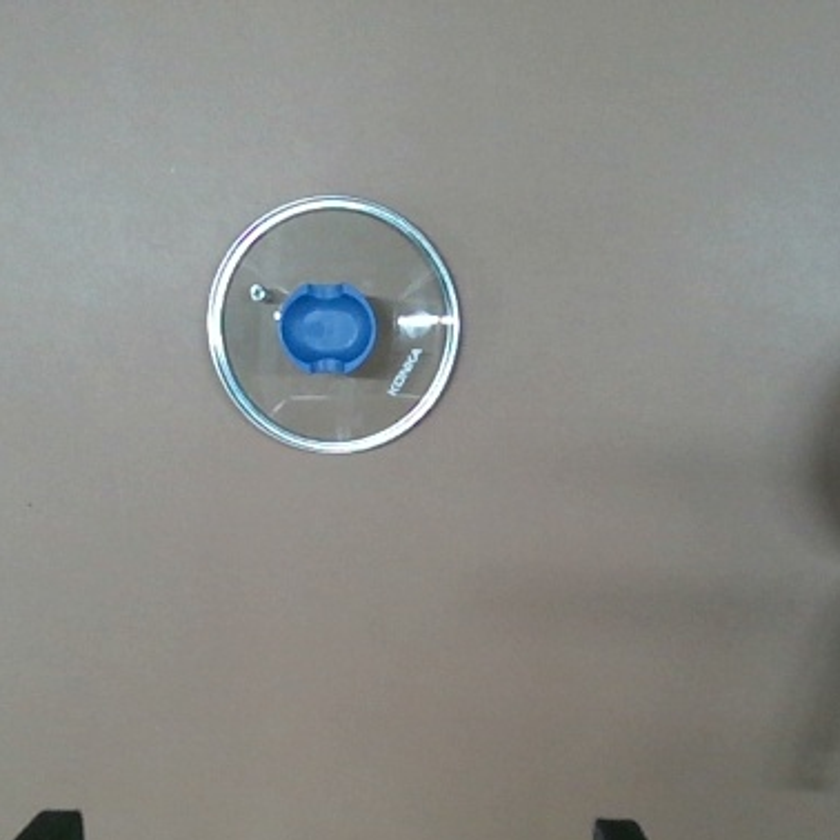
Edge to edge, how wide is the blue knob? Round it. Around 6 centimeters.
